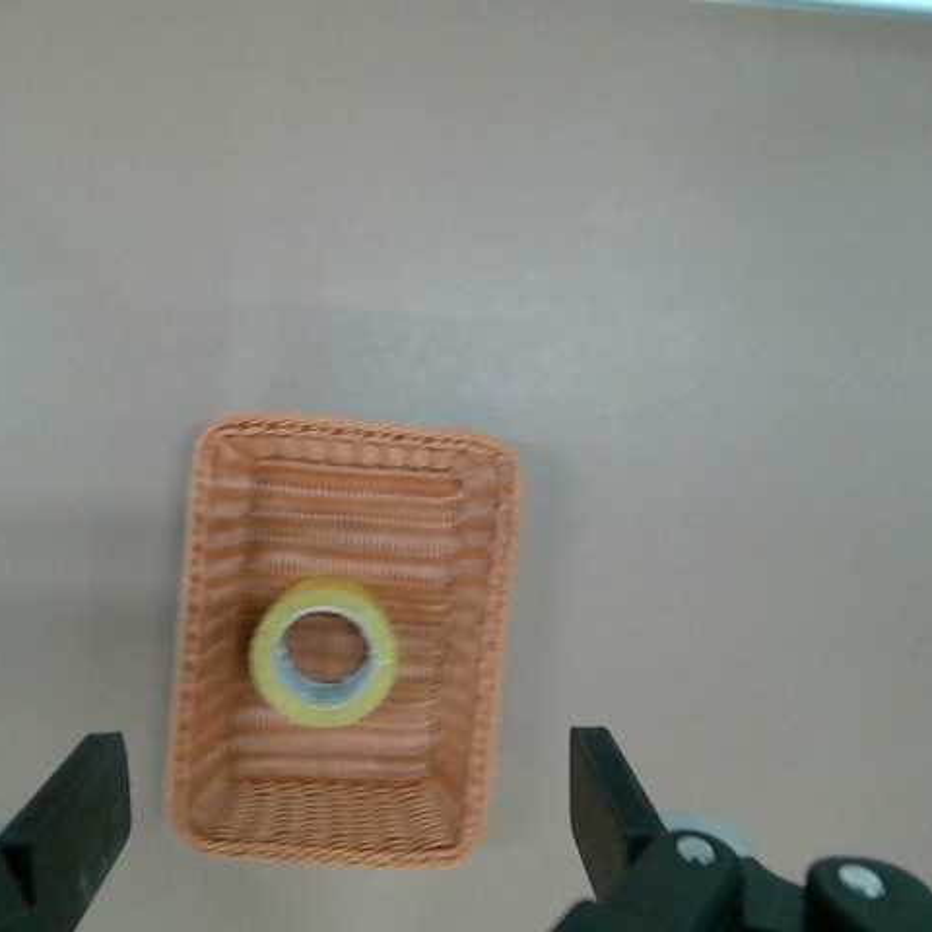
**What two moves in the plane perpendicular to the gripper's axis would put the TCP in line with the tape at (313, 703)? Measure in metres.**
Left: 0.052 m, down: 0.174 m.

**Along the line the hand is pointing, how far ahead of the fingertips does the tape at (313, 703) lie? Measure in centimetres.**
41.0 cm.

